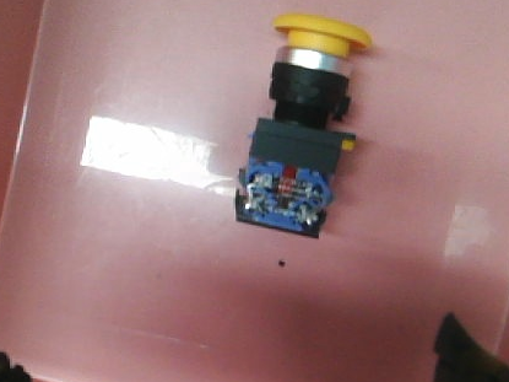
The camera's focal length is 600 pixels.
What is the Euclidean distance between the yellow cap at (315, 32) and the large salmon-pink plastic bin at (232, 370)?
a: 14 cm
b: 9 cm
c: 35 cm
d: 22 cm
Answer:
a
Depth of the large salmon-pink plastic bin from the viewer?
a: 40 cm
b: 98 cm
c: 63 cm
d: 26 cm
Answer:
d
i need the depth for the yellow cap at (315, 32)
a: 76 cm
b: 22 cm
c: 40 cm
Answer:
b
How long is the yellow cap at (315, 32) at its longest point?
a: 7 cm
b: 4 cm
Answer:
b
